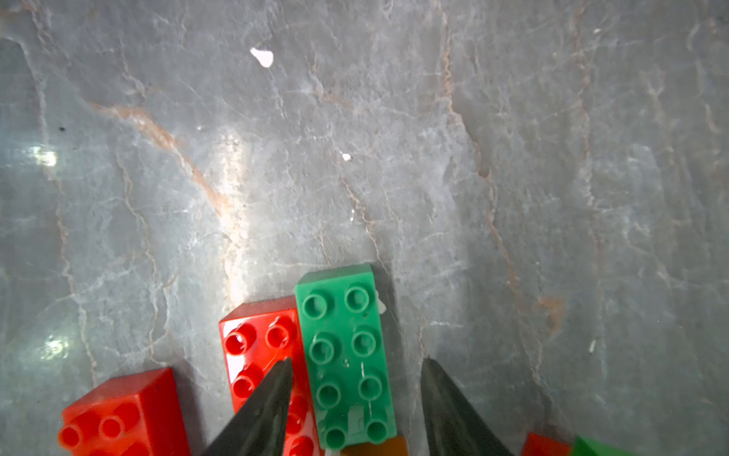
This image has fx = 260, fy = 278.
**Robot, is the green brick at [335, 295] under 60 mm from your finger tips?**
Yes.

